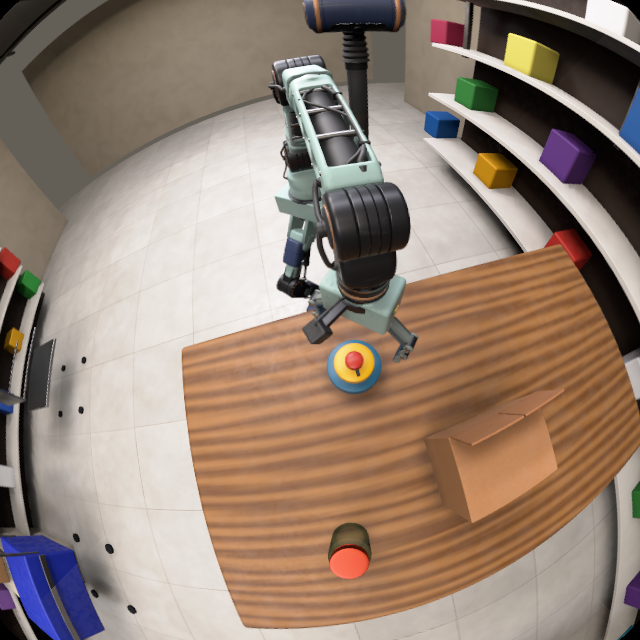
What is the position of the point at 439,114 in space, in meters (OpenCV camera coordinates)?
(1.174, -2.019, 1.858)

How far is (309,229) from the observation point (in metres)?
1.082

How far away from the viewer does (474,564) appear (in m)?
0.377

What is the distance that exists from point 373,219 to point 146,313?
7.390 feet

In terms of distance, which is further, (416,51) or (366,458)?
(416,51)

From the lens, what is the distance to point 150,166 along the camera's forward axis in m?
3.262

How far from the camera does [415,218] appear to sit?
1.965 meters

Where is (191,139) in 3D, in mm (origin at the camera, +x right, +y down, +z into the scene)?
(-2218, -3116, 3444)

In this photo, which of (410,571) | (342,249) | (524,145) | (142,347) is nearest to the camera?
(342,249)

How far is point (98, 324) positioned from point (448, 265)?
3107 millimetres

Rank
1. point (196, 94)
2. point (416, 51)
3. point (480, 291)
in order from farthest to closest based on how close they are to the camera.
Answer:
point (196, 94), point (416, 51), point (480, 291)

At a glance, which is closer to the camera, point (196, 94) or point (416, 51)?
point (416, 51)

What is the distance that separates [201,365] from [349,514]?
56.0 centimetres

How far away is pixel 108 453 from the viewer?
1390 mm

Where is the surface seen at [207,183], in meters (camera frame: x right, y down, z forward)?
(-1.303, -1.581, 2.593)

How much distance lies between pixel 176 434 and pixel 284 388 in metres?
1.286

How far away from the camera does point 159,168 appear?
3123 mm

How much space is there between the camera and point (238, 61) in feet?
10.454

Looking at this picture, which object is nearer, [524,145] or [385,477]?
[385,477]

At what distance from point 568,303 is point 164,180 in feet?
13.805

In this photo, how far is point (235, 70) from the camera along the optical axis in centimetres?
334.8

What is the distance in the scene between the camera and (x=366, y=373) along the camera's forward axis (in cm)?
57.9

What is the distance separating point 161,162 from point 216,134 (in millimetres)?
1009
